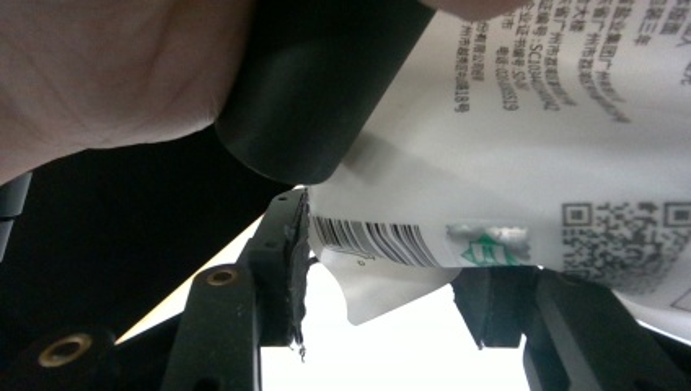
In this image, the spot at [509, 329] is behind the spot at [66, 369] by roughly 25 mm.
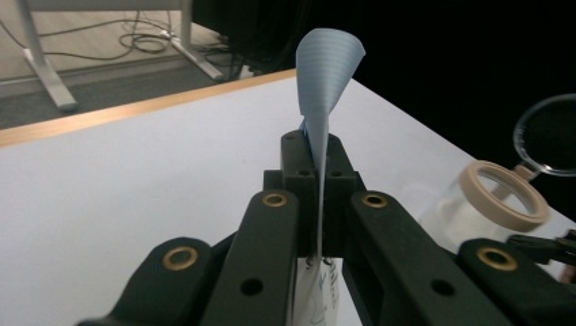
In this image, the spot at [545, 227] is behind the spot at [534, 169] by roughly 111 mm.
